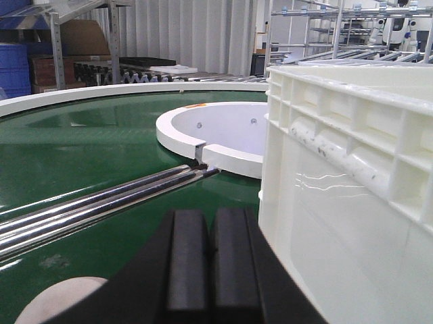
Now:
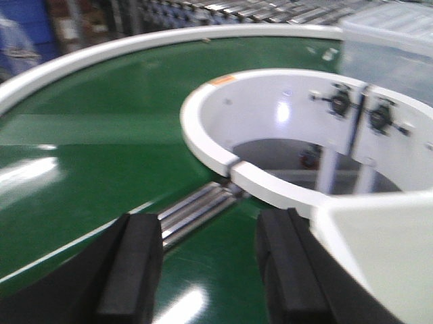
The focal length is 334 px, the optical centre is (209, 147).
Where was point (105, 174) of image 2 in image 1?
[76, 160]
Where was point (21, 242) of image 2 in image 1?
out of view
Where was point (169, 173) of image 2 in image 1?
[140, 160]
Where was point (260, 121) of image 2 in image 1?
[230, 146]
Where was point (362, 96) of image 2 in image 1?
hidden
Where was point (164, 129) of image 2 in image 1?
[137, 136]
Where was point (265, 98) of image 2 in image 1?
[234, 124]
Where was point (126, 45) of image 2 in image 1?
[106, 89]
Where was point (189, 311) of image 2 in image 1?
hidden
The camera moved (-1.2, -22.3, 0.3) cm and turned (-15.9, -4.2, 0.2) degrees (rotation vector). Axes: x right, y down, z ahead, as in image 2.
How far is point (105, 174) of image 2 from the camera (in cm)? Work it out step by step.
In image 1: (76, 160)
Lens distortion: small
Without the rotation = (76, 160) rotated by (15.9, 4.2, -0.2) degrees = (100, 67)
Shift in y = 67 - 174 = -107 px
Pixels from centre = 67 - 147 = -80 px
Depth = (focal length · move down - pixels from centre · move ahead) / shift = (334 · (-22.3) - (-80) · 0.3) / (-107) = (-7448.2 - (-24)) / (-107) = -7424.2 / (-107) = 69.4 cm
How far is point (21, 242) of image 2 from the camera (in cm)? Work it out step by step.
In image 1: out of view, so can't triangulate
Estimated depth ≈ 54.9 cm
